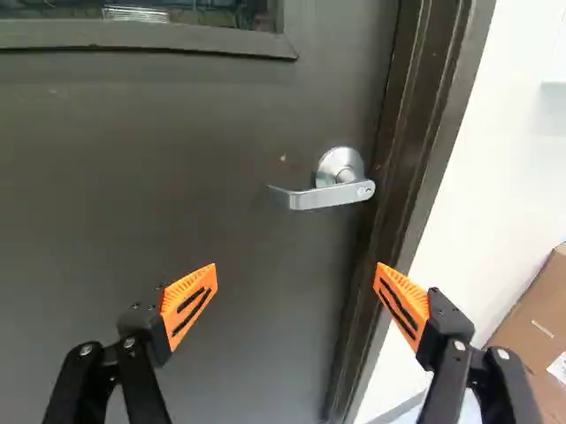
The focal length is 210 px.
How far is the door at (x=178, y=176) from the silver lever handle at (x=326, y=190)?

18.2 cm

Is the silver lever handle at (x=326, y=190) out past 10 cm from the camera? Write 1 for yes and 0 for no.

1

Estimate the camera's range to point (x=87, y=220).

24.5 cm

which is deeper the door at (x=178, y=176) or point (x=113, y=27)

The door at (x=178, y=176)

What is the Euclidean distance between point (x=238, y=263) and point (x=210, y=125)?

20.5 cm

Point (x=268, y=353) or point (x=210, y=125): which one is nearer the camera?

Point (x=210, y=125)

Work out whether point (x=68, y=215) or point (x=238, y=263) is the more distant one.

Point (x=238, y=263)

